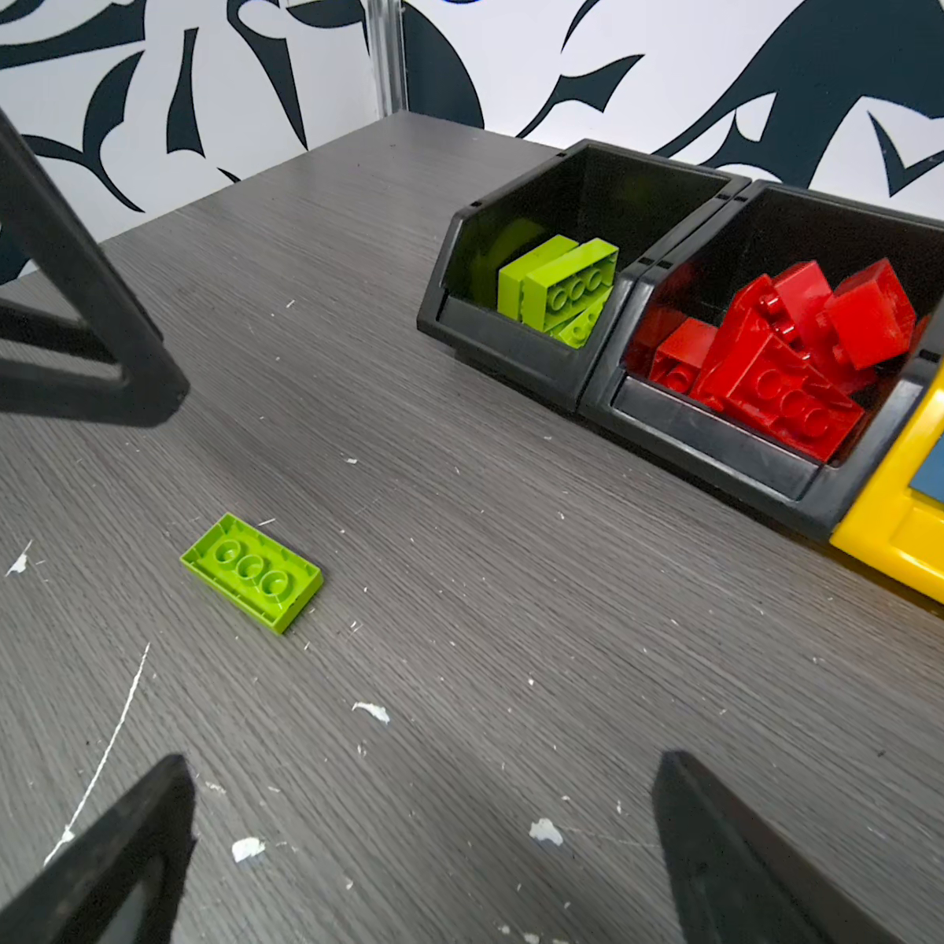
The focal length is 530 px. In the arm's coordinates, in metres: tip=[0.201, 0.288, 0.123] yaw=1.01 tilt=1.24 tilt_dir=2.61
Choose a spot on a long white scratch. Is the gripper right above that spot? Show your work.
Long white scratch: pixel (97, 768)
Where the gripper would land: (460, 892)
Offset right in the image ≈ -0.142 m
Offset up in the image ≈ 0.040 m
Image right, in the arm's axes = (cos(yaw), sin(yaw)) = (cos(1.01), sin(1.01)) = (0.532, 0.847)
Image up, in the arm's axes = (-sin(yaw), cos(yaw)) = (-0.847, 0.532)
Move = offset right × image right + offset up × image up = -0.142 × (0.532, 0.847) + 0.040 × (-0.847, 0.532) = (-0.109, -0.099) m
New position = tip + move = (0.201, 0.288) + (-0.109, -0.099) = (0.092, 0.189) m
Distance to move = √((-0.109)² + (-0.099)²) = 0.147 m
Lined up (within 0.02 m)? 0.147 ≥ 0.02, so no
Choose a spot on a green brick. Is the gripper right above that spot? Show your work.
Green brick: pixel (259, 575)
Where the gripper would land: (460, 892)
Offset right in the image ≈ -0.087 m
Offset up in the image ≈ 0.113 m
Image right, in the arm's axes = (cos(yaw), sin(yaw)) = (cos(1.01), sin(1.01)) = (0.532, 0.847)
Image up, in the arm's axes = (-sin(yaw), cos(yaw)) = (-0.847, 0.532)
Move = offset right × image right + offset up × image up = -0.087 × (0.532, 0.847) + 0.113 × (-0.847, 0.532) = (-0.142, -0.014) m
New position = tip + move = (0.201, 0.288) + (-0.142, -0.014) = (0.059, 0.274) m
Distance to move = √((-0.142)² + (-0.014)²) = 0.143 m
Lined up (within 0.02 m)? 0.143 ≥ 0.02, so no
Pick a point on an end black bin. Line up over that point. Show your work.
End black bin: pixel (779, 224)
Where the gripper would land: (460, 892)
Offset right in the image ≈ 0.212 m
Offset up in the image ≈ 0.292 m
Image right, in the arm's axes = (cos(yaw), sin(yaw)) = (cos(1.01), sin(1.01)) = (0.532, 0.847)
Image up, in the arm's axes = (-sin(yaw), cos(yaw)) = (-0.847, 0.532)
Move = offset right × image right + offset up × image up = 0.212 × (0.532, 0.847) + 0.292 × (-0.847, 0.532) = (-0.135, 0.335) m
New position = tip + move = (0.201, 0.288) + (-0.135, 0.335) = (0.066, 0.623) m
Distance to move = √((-0.135)² + 0.335²) = 0.361 m
Already lined up (within 0.02 m)? 0.361 ≥ 0.02, so no
